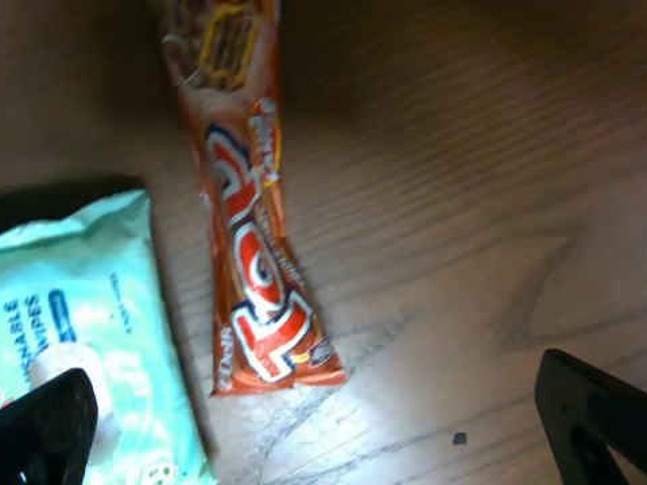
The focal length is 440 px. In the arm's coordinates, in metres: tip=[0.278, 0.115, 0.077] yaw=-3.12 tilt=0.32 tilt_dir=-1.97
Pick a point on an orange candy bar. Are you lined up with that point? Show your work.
Orange candy bar: pixel (260, 270)
Where the gripper would land: (281, 320)
Gap right in the image: about -0.007 m
Gap up in the image: about 0.017 m
Image right, in the arm's axes = (cos(yaw), sin(yaw)) = (cos(-3.12), sin(-3.12)) = (-1.000, -0.022)
Image up, in the arm's axes = (-sin(yaw), cos(yaw)) = (0.022, -1.000)
Move = gap right * image right + gap up * image up = -0.007 * (-1.000, -0.022) + 0.017 * (0.022, -1.000) = (0.007, -0.017) m
New position = tip + move = (0.278, 0.115) + (0.007, -0.017) = (0.285, 0.098) m
Length of the move = sqrt(0.007^2 + (-0.017)^2) = 0.018 m
Lined up (within 0.02 m)? 0.018 < 0.02, so yes
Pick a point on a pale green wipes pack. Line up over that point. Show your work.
Pale green wipes pack: pixel (65, 337)
Where the gripper would land: (281, 320)
Gap right in the image: about -0.071 m
Gap up in the image: about -0.004 m
Image right, in the arm's axes = (cos(yaw), sin(yaw)) = (cos(-3.12), sin(-3.12)) = (-1.000, -0.022)
Image up, in the arm's axes = (-sin(yaw), cos(yaw)) = (0.022, -1.000)
Move = gap right * image right + gap up * image up = -0.071 * (-1.000, -0.022) + (-0.004) * (0.022, -1.000) = (0.071, 0.006) m
New position = tip + move = (0.278, 0.115) + (0.071, 0.006) = (0.349, 0.121) m
Length of the move = sqrt(0.071^2 + 0.006^2) = 0.071 m
Lined up to begin with (within 0.02 m)? 0.071 >= 0.02, so no
